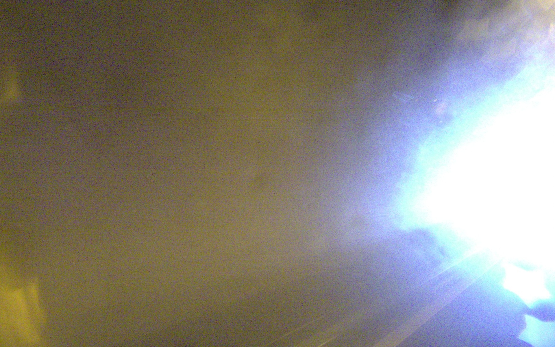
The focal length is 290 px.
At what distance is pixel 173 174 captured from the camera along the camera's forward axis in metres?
3.07

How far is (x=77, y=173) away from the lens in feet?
8.21

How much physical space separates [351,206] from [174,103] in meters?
3.39

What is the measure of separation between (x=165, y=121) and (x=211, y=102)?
0.58 m

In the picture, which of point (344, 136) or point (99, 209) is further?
point (344, 136)

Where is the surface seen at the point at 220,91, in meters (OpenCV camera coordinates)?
(-0.64, -0.90, 3.43)

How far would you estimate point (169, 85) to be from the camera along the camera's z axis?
3.03 m

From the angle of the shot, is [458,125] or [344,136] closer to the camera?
[344,136]

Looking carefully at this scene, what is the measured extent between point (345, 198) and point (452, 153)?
572 cm

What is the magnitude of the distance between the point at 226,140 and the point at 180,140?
1.96ft

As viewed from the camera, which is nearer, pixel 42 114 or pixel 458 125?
pixel 42 114

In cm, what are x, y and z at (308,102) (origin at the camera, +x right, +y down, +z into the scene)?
(53, -99, 440)

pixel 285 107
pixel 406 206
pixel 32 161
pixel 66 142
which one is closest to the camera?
pixel 32 161

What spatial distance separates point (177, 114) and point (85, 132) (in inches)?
34.4

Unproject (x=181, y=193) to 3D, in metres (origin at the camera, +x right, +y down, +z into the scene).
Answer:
(-0.99, 0.24, 3.08)

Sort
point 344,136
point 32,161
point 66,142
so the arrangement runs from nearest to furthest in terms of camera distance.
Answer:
1. point 32,161
2. point 66,142
3. point 344,136

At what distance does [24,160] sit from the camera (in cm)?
229

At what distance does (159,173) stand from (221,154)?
77 cm

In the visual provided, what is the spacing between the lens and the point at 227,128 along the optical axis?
11.5 ft

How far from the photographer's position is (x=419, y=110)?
22.7 feet

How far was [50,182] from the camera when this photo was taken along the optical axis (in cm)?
238

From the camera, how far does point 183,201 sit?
309cm

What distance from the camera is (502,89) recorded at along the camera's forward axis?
1056 cm
